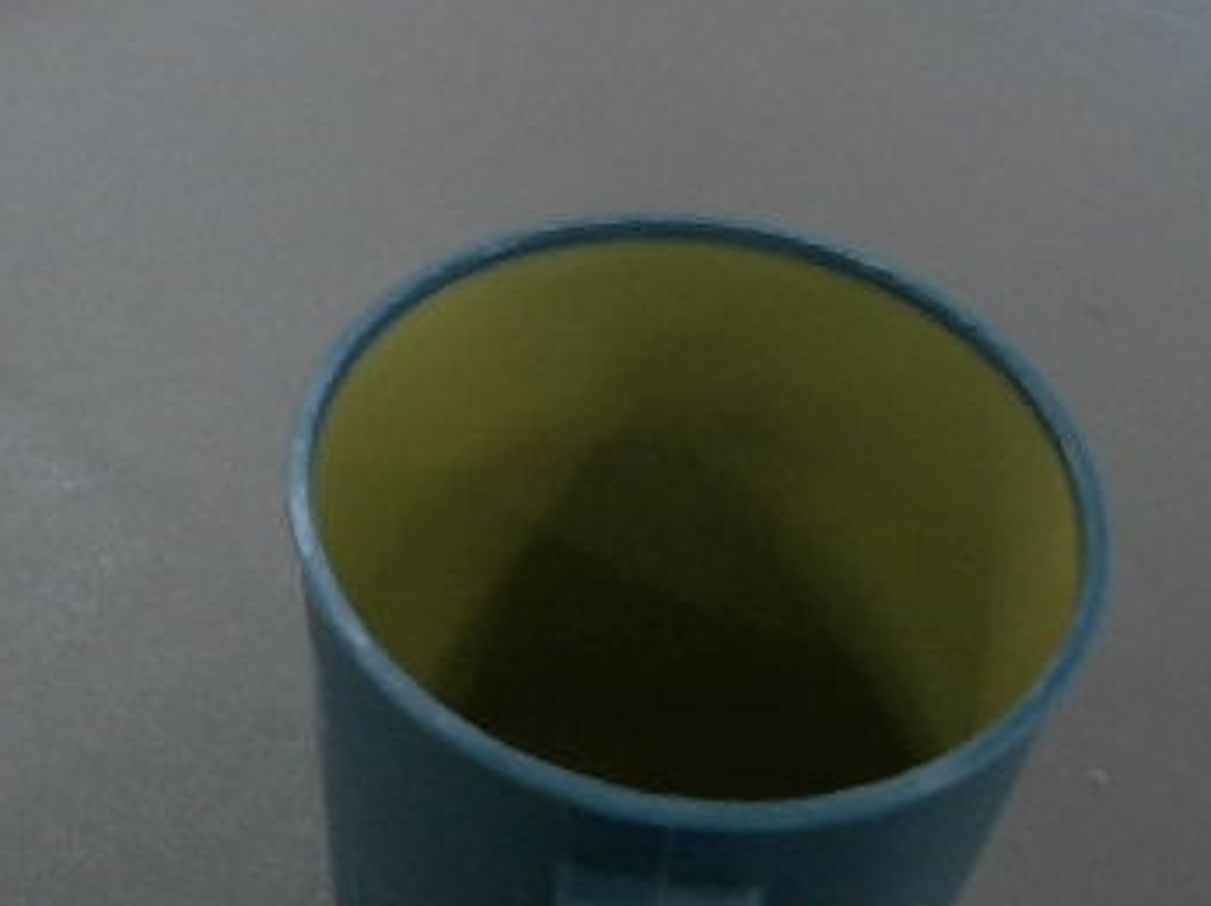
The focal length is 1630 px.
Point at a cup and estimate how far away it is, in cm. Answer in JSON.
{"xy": [701, 540], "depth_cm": 22.2}
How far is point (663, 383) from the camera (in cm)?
20.6
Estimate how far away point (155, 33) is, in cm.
40.1
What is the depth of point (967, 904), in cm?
23.3
